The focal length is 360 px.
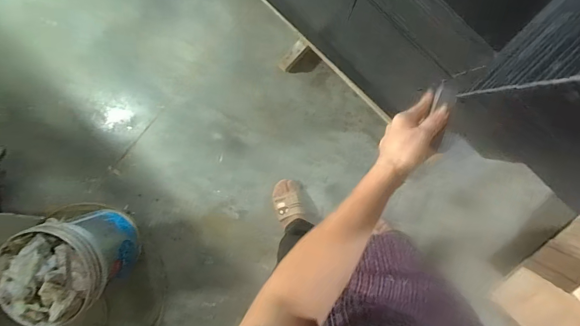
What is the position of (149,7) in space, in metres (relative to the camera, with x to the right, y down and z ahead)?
(-0.577, -0.641, 1.460)

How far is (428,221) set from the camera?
55.06 inches

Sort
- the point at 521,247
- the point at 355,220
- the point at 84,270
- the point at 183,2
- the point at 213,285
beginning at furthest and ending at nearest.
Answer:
the point at 213,285 → the point at 183,2 → the point at 521,247 → the point at 84,270 → the point at 355,220

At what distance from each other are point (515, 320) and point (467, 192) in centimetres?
46.3

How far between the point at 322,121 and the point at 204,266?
2.695ft

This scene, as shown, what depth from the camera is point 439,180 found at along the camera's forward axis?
1.386 metres

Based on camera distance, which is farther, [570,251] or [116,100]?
[116,100]

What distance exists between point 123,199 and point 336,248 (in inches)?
53.97

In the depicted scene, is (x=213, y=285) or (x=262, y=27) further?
(x=213, y=285)

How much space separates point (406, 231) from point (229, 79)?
3.013 feet

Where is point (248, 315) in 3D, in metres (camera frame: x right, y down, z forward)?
(-0.045, 0.165, 0.386)

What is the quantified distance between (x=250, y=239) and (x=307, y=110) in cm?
59.7

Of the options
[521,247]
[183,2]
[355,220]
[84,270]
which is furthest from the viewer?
[183,2]

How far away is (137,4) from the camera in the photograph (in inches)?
57.36

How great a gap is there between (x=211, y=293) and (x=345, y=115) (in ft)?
3.257

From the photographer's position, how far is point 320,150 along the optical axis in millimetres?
1424

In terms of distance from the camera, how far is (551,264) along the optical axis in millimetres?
1195

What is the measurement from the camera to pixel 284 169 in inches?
56.87

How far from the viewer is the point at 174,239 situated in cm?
154.1

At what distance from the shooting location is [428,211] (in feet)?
4.589

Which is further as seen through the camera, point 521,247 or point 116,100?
point 116,100

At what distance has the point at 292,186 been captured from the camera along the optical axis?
1.392 meters

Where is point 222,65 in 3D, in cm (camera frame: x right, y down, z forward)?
(-27.2, -39.3, 144.7)
